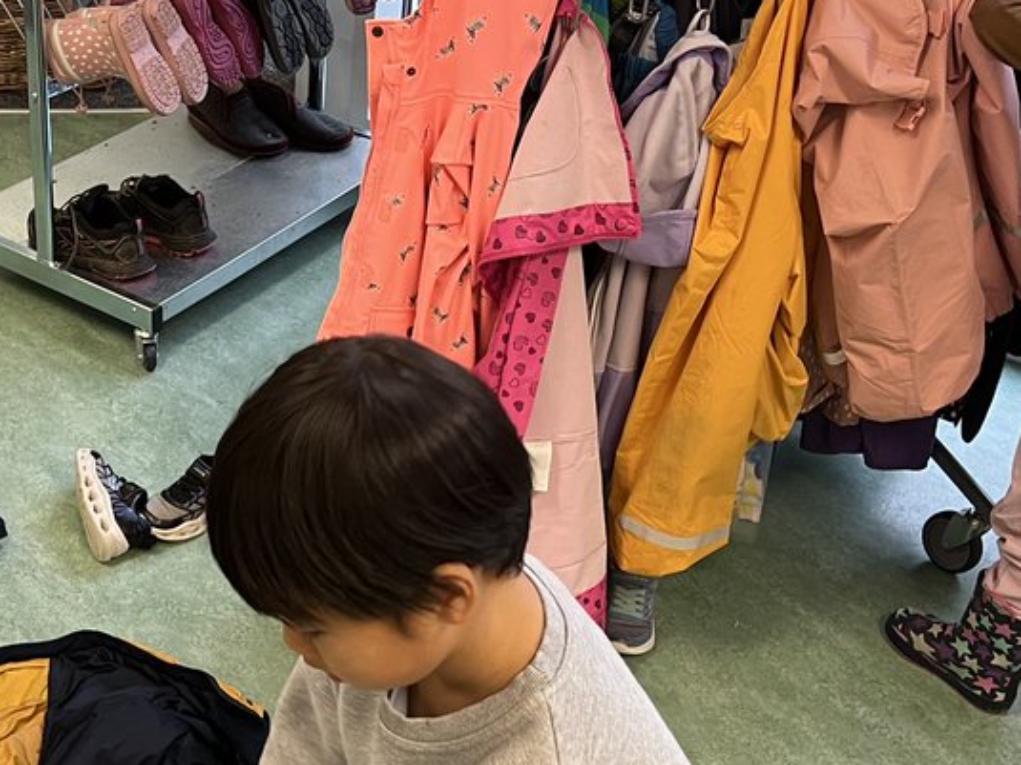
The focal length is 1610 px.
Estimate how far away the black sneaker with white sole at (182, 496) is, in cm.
282.8
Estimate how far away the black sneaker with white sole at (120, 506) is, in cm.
278.5
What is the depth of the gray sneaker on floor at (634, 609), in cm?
260.9
